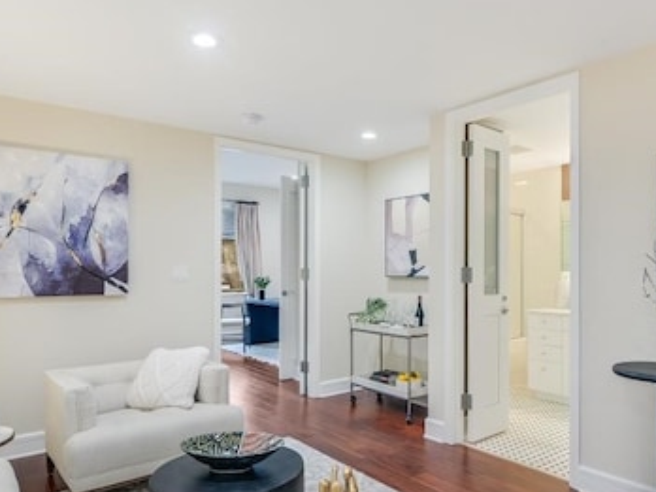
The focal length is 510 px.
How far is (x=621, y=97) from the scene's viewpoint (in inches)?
109

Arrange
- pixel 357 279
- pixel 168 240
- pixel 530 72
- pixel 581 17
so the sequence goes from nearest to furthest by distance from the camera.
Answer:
pixel 581 17 < pixel 530 72 < pixel 168 240 < pixel 357 279

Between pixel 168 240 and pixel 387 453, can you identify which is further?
pixel 168 240

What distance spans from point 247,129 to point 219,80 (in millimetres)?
1150

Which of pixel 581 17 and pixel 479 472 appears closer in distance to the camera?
pixel 581 17

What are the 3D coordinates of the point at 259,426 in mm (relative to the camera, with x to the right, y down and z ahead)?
(-551, 1540, 4353)

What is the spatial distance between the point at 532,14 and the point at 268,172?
6201mm

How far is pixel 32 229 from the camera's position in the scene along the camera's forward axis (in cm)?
404

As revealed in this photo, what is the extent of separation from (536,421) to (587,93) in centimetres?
278

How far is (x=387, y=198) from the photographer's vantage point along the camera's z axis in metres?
5.48

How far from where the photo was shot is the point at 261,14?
104 inches

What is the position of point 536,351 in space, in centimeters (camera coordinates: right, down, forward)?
(212, 107, 486)

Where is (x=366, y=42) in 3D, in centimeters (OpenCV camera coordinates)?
(23, -109, 287)

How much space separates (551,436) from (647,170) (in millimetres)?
2267

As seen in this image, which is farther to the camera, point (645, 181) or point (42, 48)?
point (42, 48)

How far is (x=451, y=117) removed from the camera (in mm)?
3885

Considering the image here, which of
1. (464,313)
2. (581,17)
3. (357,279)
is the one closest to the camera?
(581,17)

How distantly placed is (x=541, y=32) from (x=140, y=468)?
3205 mm

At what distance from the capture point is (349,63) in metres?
3.16

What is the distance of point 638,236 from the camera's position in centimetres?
262

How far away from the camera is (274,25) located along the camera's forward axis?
9.02ft

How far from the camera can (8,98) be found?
4.04m

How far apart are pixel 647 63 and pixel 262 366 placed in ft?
18.9
